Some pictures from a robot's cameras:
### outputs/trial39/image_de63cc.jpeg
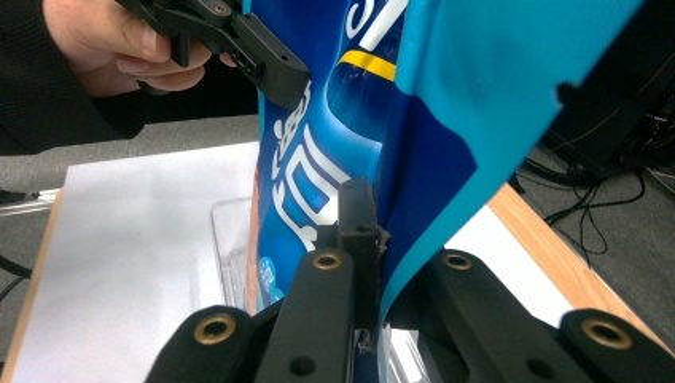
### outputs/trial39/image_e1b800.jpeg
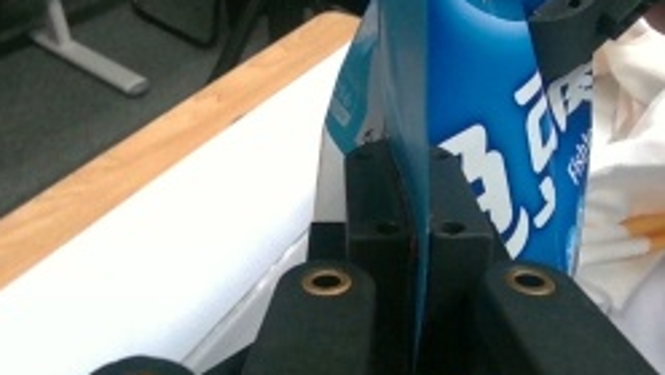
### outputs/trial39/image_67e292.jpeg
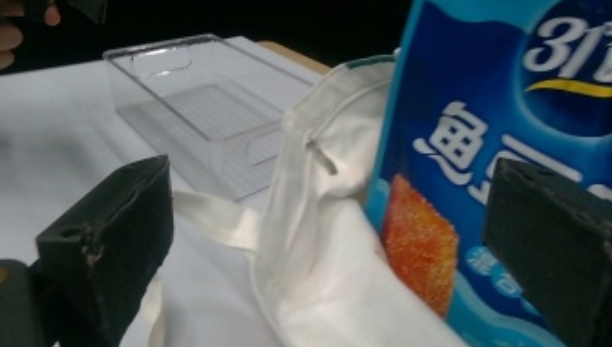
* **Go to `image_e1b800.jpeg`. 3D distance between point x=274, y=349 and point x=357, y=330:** 0.9 cm.
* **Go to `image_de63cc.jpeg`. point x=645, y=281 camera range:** 114.5 cm.
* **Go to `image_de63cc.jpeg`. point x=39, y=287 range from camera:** 32.6 cm.
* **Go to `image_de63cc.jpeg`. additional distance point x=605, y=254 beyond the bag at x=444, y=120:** 116.0 cm.
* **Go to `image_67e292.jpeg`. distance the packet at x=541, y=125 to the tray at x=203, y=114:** 42.0 cm.
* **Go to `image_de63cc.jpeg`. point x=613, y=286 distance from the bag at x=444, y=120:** 142.5 cm.
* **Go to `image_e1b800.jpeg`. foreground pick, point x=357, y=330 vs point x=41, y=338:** Point x=357, y=330.
